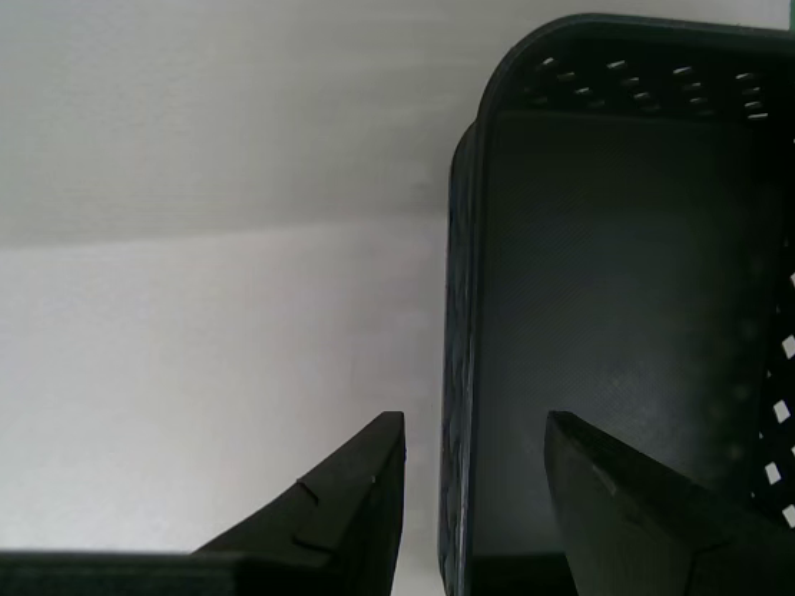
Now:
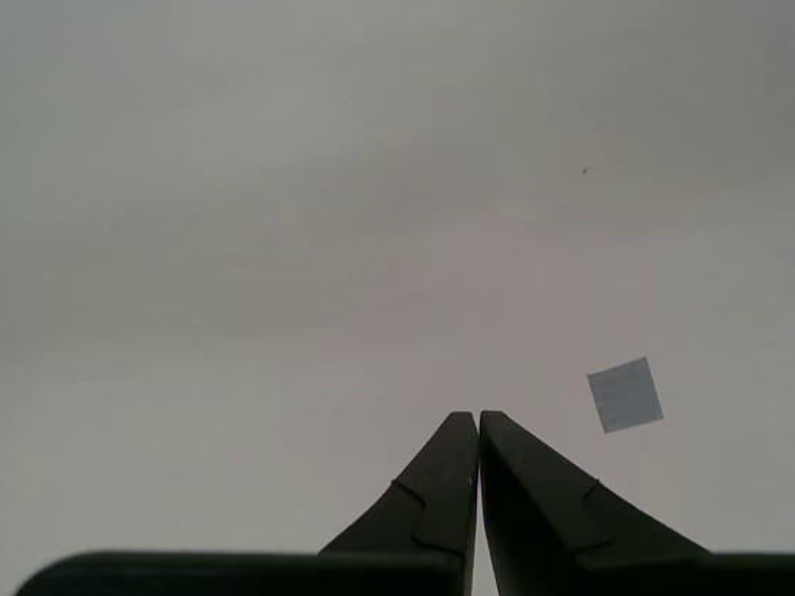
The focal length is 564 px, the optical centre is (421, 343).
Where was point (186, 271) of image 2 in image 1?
out of view
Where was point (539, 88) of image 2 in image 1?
out of view
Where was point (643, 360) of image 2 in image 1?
out of view
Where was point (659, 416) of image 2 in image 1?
out of view
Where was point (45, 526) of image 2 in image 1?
out of view
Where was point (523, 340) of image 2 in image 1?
out of view
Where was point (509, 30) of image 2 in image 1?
out of view
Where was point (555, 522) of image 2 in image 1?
on the gripper
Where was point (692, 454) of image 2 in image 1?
out of view
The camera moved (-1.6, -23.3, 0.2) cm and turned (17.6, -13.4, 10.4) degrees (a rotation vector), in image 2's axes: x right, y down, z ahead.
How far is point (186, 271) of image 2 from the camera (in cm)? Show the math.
Same point in image 1: out of view, so can't triangulate
Depth by eye ≈ 23.7 cm
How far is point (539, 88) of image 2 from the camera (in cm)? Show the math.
Same point in image 1: out of view, so can't triangulate
Depth by eye ≈ 22.8 cm
